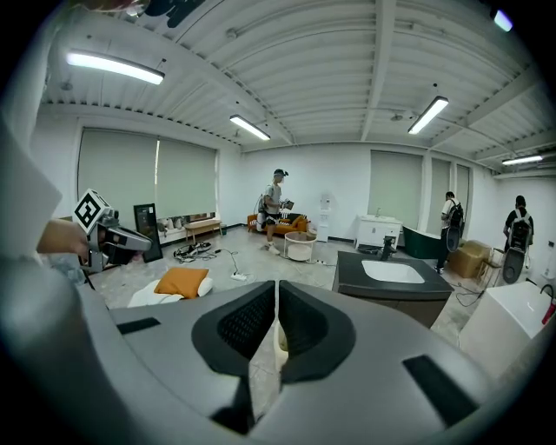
estimated depth of the spot at pixel [168, 240] (feet) ... 8.5
closest to lens, the bin at [281, 342] or the spot at pixel [173, 297] ... bin at [281, 342]
the spot at pixel [256, 175] camera depth (feet) ... 14.3
real distance the bin at [281, 342] to the spot at pixel [309, 152] (feet) ... 13.2
depth diff the spot at pixel [228, 248] - the spot at pixel [385, 250] (feet) ... 6.4
the spot at pixel [309, 152] camera range (feet) ... 11.5
depth of the spot at pixel [165, 238] (feet) ... 8.2
